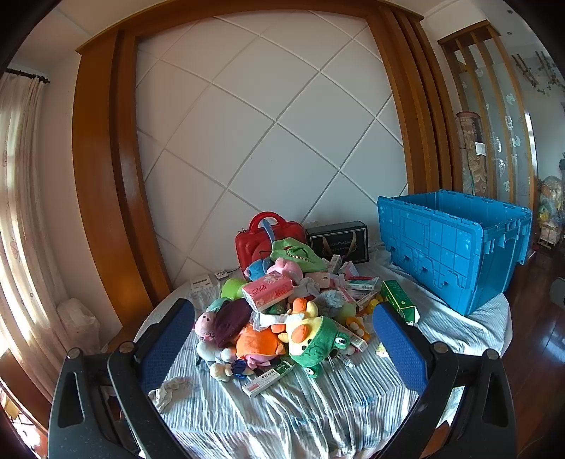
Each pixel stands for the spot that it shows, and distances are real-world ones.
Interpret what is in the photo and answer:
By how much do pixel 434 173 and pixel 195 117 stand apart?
53.04 inches

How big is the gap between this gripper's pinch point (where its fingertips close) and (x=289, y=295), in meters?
0.45

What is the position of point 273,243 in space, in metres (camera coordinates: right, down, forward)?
(-0.028, 0.018, 0.814)

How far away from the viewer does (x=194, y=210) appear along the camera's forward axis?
1029 millimetres

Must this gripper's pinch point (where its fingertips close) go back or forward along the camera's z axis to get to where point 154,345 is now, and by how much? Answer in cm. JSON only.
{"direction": "back", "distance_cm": 6.0}

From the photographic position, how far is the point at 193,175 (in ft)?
3.23

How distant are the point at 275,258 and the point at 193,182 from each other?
59.2 centimetres

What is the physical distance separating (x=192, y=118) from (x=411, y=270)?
3.915 feet

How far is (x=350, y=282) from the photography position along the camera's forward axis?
2.342 feet

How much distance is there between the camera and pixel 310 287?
62.5 centimetres

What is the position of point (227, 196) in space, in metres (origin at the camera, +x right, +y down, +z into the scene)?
(-0.260, -0.207, 1.038)

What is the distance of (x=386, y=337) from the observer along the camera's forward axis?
0.09 m

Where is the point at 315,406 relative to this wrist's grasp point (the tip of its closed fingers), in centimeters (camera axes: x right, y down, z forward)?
(7.2, 31.3, 21.8)

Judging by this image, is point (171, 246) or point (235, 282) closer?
point (235, 282)

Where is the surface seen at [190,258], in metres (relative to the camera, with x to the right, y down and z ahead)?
(-0.481, 0.106, 1.089)

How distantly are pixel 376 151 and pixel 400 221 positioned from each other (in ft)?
1.92

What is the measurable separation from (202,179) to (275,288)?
0.72 metres

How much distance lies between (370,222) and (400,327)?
119.7 centimetres

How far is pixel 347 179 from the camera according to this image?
43.08 inches

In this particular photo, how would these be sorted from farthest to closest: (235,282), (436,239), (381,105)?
1. (381,105)
2. (235,282)
3. (436,239)

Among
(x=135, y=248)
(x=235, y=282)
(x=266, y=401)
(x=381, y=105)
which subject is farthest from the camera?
(x=381, y=105)

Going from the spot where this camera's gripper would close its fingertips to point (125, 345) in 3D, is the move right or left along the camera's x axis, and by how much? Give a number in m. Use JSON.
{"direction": "left", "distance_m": 0.064}

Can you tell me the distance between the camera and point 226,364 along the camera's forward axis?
0.46 m

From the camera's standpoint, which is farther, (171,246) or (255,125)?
(171,246)

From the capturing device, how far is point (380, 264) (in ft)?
2.91

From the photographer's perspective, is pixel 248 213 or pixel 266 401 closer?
pixel 266 401

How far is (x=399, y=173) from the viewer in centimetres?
112.3
